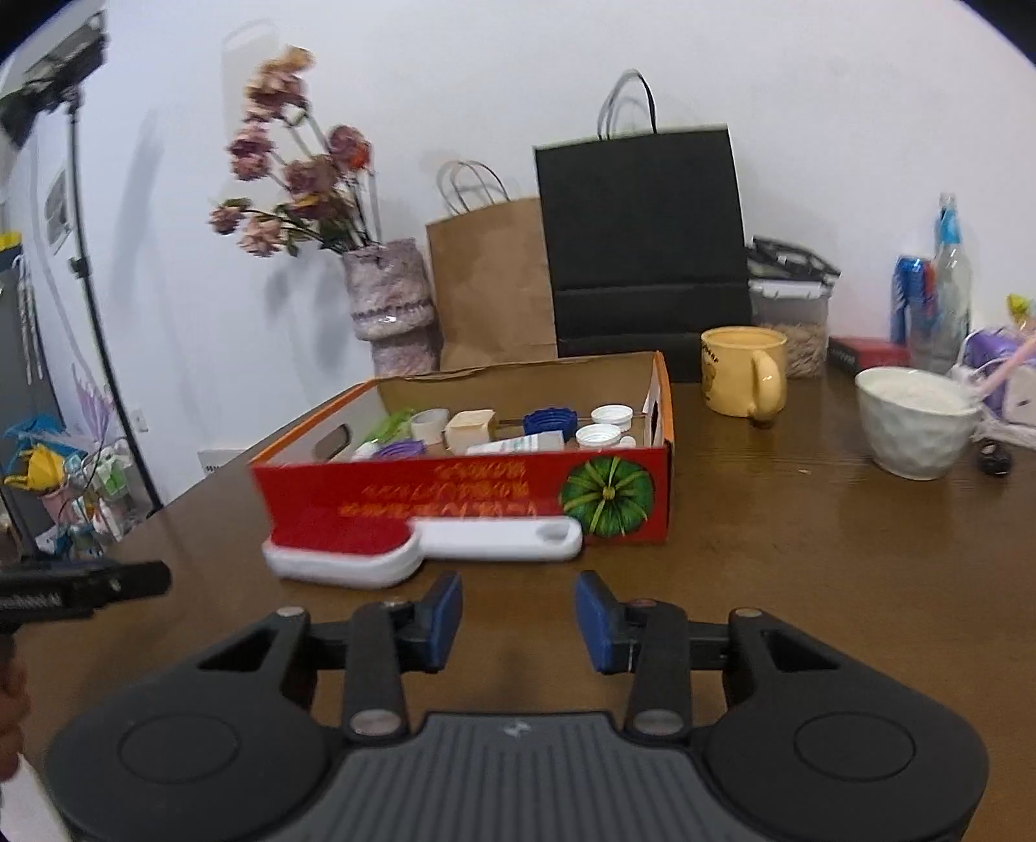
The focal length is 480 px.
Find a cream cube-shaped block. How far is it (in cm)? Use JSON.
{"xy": [469, 428], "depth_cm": 46.2}
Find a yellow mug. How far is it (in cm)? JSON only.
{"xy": [743, 361], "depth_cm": 43.4}
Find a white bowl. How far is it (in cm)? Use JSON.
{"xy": [919, 419], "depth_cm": 26.6}
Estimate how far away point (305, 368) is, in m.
0.959
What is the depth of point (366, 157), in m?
0.487
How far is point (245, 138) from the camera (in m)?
0.473
